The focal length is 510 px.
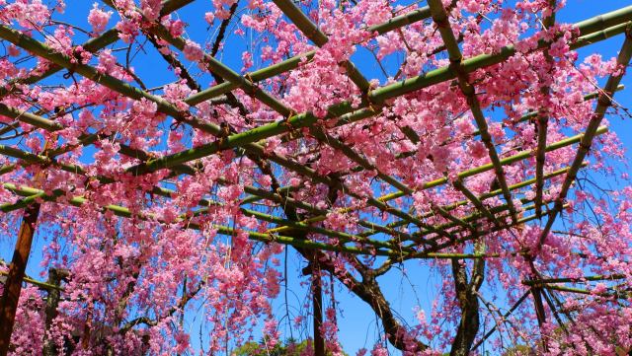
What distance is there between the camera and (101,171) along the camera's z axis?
8.38 feet

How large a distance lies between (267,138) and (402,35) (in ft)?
2.56

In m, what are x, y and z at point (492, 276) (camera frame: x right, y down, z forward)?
(2.30, 1.29, 6.64)

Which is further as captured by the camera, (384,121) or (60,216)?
(60,216)

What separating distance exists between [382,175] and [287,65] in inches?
39.1

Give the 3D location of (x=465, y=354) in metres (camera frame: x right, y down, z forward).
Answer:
(1.54, 1.82, 5.26)

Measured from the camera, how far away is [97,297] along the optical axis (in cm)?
688

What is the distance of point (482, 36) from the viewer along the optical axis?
6.13 feet

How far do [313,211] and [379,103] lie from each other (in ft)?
4.93

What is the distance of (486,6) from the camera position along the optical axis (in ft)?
7.59

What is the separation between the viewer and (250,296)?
326 centimetres

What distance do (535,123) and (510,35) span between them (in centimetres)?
135

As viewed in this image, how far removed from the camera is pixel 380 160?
260 centimetres

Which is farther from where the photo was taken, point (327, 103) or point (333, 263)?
point (333, 263)

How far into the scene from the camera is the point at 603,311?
5.07m

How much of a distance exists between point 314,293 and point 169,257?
4.89 ft

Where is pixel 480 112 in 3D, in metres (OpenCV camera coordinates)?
(0.70, -0.28, 2.16)

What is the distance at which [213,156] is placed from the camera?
110 inches

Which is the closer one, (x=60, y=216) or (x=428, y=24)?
(x=428, y=24)

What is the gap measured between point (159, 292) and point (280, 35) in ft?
13.2

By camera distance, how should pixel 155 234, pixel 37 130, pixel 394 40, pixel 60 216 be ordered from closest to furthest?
pixel 394 40 → pixel 37 130 → pixel 155 234 → pixel 60 216

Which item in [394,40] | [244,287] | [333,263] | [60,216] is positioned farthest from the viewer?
[60,216]

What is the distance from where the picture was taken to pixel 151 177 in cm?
273
